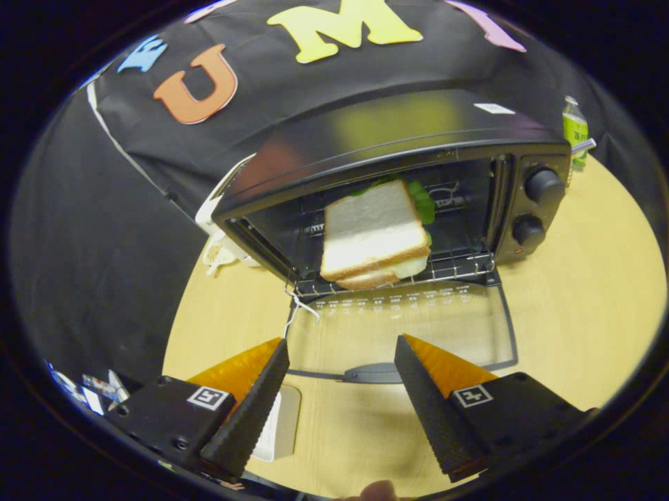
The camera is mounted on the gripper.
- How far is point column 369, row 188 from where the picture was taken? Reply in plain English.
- It's 257 millimeters away.
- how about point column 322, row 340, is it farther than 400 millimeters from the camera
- No.
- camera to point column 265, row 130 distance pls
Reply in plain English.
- Estimated at 538 millimeters.
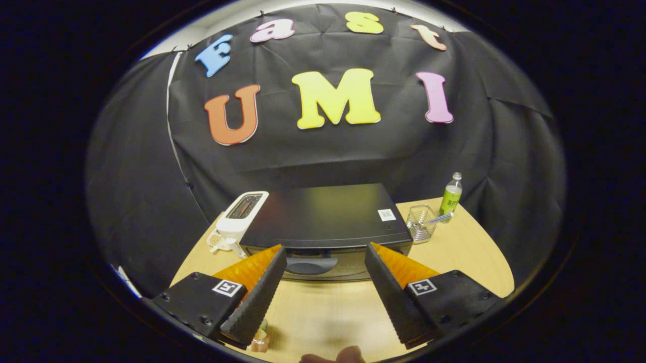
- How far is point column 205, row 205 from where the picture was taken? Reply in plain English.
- It's 768 millimeters away.
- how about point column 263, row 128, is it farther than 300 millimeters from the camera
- Yes.
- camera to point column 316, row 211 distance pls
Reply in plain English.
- Estimated at 344 millimeters.
